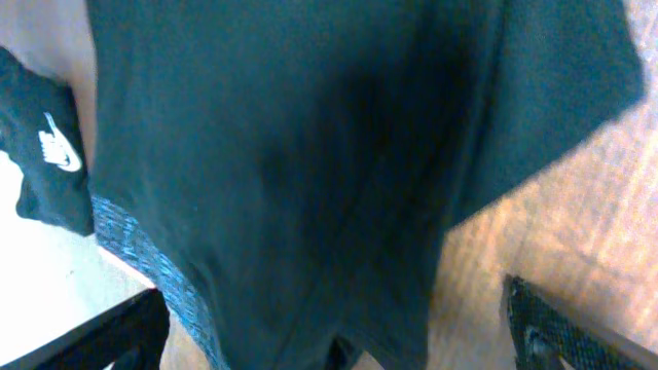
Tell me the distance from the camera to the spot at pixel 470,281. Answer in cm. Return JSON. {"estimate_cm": 10.5}
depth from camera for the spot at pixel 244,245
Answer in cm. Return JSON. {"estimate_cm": 13.5}
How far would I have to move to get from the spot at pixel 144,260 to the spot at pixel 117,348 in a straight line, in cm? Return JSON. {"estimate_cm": 13.6}
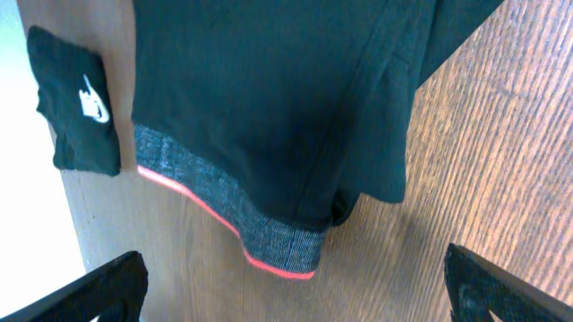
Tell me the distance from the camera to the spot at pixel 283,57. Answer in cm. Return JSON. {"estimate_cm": 14.6}
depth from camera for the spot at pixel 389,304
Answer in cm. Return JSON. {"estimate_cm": 17.5}
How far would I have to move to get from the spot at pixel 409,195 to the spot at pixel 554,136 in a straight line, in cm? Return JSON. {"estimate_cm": 6.2}
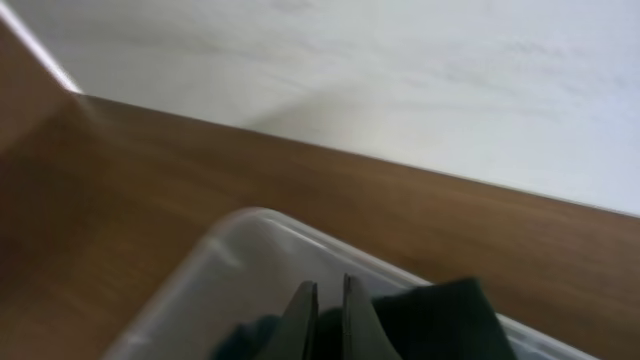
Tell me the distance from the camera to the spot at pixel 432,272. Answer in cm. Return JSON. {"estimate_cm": 28.6}
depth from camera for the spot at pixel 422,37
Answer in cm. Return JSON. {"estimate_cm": 25.4}
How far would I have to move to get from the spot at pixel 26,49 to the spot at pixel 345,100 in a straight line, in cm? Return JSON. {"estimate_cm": 57.5}
